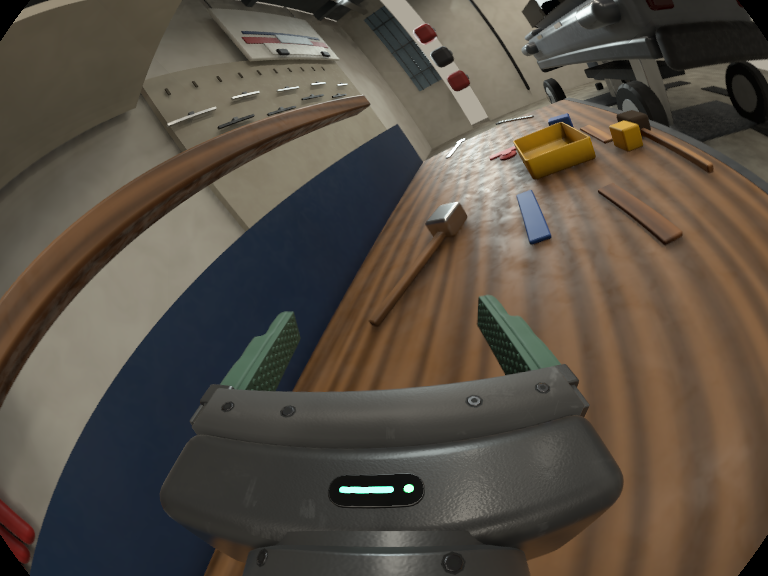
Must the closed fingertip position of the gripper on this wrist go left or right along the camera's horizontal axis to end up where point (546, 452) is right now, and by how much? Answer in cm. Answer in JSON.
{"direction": "right", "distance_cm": 3.4}

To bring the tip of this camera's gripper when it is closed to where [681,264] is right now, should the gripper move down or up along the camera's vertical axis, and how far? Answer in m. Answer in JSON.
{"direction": "up", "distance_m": 0.044}

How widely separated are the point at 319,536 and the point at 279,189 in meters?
2.96

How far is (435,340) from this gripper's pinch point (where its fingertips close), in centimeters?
19.7

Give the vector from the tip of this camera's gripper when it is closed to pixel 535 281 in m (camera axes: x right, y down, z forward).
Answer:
(0.187, -0.027, 0.144)

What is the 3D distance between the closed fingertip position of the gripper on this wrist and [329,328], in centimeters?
40.2

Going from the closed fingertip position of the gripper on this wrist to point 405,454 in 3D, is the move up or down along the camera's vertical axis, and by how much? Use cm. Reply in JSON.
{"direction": "down", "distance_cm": 1.8}

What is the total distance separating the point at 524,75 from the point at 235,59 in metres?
7.32

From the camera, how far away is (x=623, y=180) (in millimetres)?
313

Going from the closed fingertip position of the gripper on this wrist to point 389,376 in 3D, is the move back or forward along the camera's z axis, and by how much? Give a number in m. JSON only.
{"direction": "forward", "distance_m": 0.179}

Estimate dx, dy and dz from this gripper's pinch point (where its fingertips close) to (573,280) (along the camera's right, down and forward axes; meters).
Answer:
(0.219, -0.027, 0.105)

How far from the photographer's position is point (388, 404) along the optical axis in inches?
2.70

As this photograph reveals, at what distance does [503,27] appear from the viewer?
4621 millimetres

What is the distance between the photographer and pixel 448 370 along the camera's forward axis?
0.29 m

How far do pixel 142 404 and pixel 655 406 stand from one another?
1.794ft

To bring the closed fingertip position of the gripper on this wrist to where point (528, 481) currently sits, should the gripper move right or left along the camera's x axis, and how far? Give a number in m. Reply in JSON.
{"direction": "right", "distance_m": 0.027}

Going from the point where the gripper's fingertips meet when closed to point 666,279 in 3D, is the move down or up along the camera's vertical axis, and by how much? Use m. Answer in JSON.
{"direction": "up", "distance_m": 0.027}

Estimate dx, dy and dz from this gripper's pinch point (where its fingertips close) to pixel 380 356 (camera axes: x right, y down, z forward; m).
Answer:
(-0.006, 0.079, 0.221)

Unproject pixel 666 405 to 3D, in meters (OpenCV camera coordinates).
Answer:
(0.215, 0.090, 0.115)

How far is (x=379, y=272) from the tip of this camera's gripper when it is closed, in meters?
0.44
